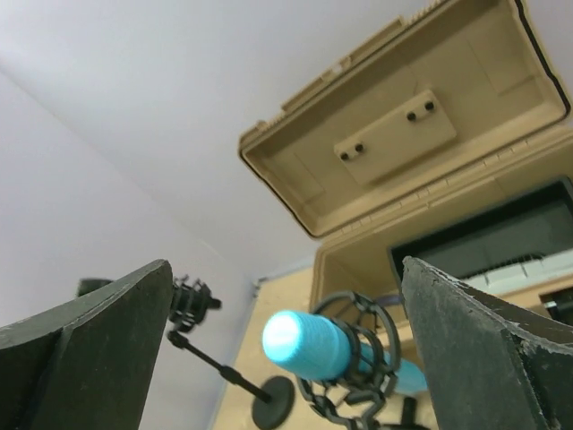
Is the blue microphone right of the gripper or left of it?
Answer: right
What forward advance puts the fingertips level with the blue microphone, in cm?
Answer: 3.3 centimeters
